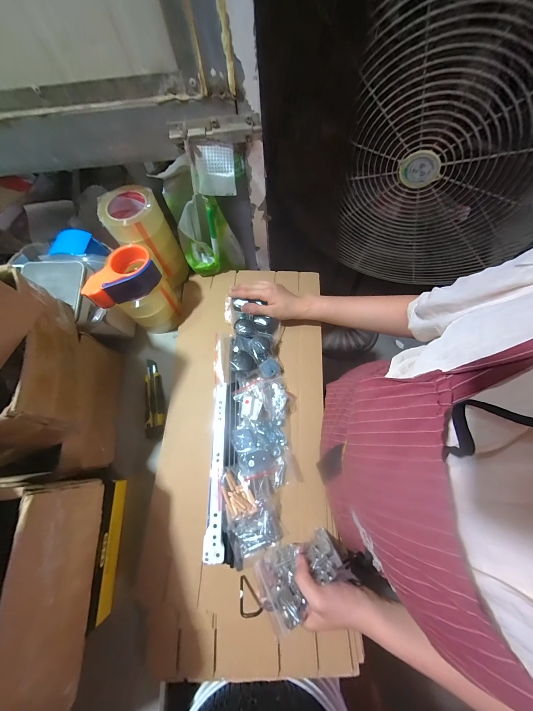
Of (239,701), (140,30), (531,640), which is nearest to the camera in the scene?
(531,640)

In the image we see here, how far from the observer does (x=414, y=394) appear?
21.5cm

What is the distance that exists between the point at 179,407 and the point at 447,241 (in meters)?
0.734

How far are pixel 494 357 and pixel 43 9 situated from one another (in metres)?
0.612

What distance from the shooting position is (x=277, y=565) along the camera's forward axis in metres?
0.392

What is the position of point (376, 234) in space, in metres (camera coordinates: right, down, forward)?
(0.302, -0.331, 0.671)

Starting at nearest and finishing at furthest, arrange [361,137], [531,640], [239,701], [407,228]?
[531,640], [239,701], [361,137], [407,228]

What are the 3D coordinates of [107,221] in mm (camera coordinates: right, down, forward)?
(-309, -260, 476)

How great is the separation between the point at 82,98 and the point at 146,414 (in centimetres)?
53.3

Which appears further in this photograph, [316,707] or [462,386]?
[316,707]

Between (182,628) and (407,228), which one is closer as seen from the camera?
(182,628)

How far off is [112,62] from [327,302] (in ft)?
1.582

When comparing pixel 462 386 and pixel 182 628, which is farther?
pixel 182 628

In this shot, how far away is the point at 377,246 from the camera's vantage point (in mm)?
703

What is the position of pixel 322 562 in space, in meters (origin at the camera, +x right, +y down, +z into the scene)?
(0.086, 0.318, 0.376)

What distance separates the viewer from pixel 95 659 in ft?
1.474

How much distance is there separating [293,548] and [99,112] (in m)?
0.762

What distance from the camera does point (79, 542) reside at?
331 mm

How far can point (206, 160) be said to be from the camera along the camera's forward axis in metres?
0.429

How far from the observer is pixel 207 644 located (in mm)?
388

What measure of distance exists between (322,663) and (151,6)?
36.78 inches

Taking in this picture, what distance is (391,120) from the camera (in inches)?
17.18

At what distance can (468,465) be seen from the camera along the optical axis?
18.9cm
